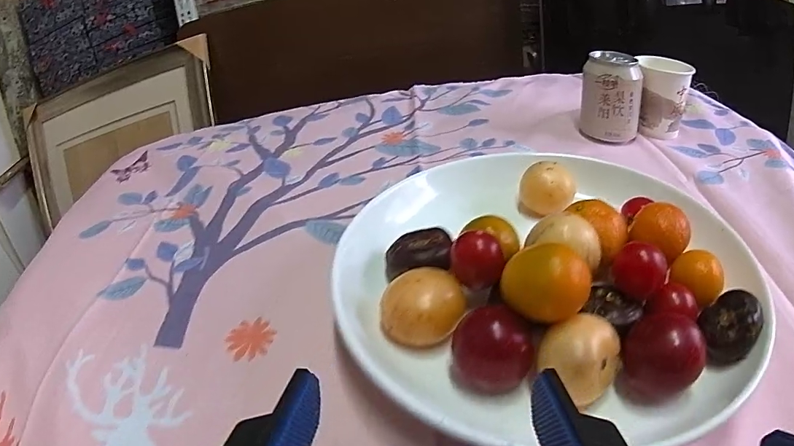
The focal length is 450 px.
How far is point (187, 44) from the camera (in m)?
0.919
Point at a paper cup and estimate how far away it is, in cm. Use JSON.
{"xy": [663, 75], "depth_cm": 39.1}
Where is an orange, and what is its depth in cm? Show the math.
Position in the image: (546, 283)
Opposite edges: (512, 257), (582, 307)
Span in the image = sqrt((582 - 512)^2 + (307 - 257)^2) = 86 px
Physical span ≈ 3.8 cm
Distance = focal length * physical span / span in the image = 450 * 3.8 / 86 = 19.9 cm
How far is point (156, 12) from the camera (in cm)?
93.6
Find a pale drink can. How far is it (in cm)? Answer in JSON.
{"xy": [611, 79], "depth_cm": 39.0}
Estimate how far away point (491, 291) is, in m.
0.232
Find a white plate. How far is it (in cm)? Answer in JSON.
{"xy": [461, 190], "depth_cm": 32.6}
